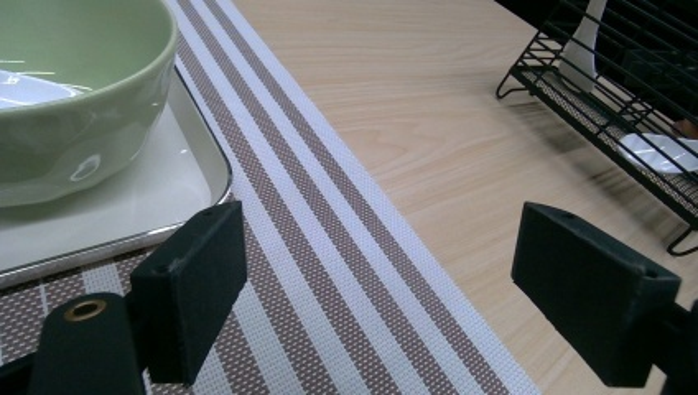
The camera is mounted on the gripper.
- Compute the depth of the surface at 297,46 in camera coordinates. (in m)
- 0.306 meters
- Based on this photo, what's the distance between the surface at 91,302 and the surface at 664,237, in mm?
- 361 millimeters
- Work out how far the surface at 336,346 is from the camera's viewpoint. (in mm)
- 148 millimeters
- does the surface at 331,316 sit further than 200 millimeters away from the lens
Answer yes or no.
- no
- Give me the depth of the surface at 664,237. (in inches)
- 10.9 inches
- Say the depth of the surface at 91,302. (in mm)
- 61 millimeters
